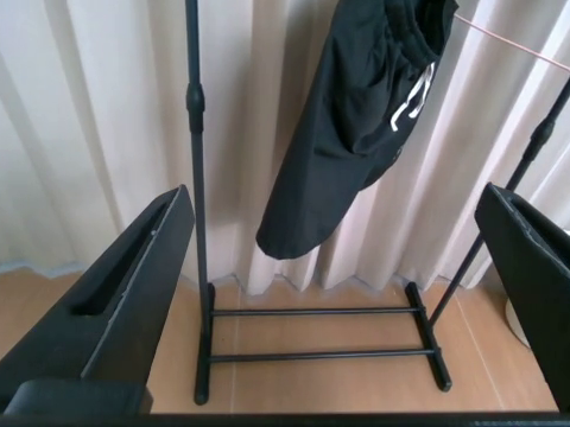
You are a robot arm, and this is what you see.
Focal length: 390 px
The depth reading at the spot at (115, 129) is nine hundred seventy-eight millimetres.
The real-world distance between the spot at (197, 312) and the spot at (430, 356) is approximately eight hundred seven millimetres.
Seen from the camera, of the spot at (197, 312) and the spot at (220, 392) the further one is the spot at (197, 312).
